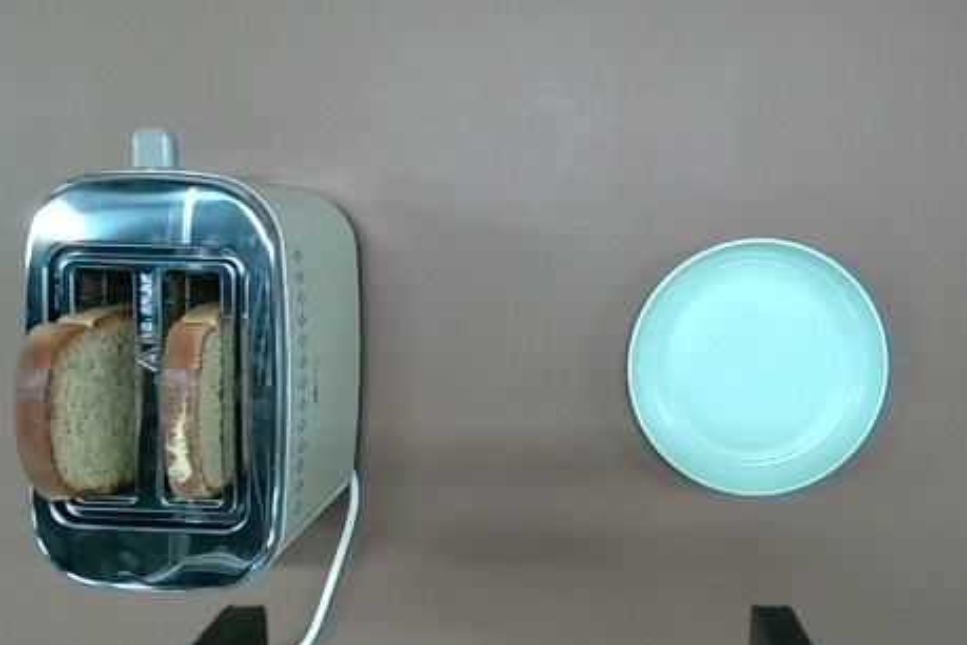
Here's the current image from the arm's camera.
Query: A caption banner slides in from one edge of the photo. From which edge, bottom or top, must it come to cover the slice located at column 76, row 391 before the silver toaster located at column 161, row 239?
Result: bottom
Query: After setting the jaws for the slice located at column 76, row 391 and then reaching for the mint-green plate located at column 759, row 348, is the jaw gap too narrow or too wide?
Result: too narrow
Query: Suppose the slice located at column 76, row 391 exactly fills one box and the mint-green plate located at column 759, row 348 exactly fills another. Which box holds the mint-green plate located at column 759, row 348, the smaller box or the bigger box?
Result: the bigger box
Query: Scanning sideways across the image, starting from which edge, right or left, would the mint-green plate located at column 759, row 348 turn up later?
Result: left
